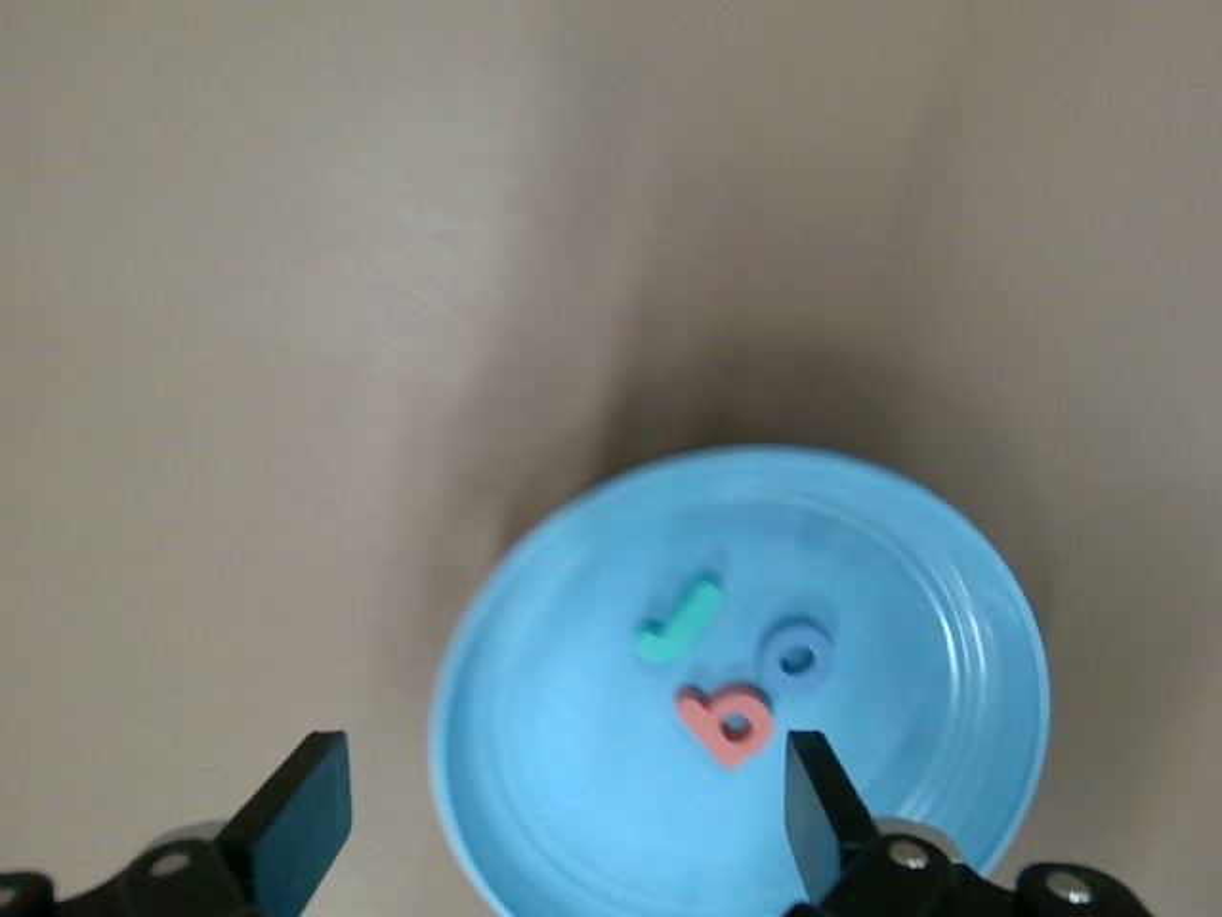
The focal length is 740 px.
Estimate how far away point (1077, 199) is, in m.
0.224
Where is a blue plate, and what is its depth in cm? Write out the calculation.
Position in the image: (728, 600)
Edges: (440, 682), (1047, 682)
Size in pixels = 1047 - 440 = 607 px
Physical size ≈ 19.2 cm
Depth = focal length × physical size / size in pixels = 740 × 19.2 / 607 = 23.4 cm
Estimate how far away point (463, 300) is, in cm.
22.1
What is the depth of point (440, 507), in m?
0.234
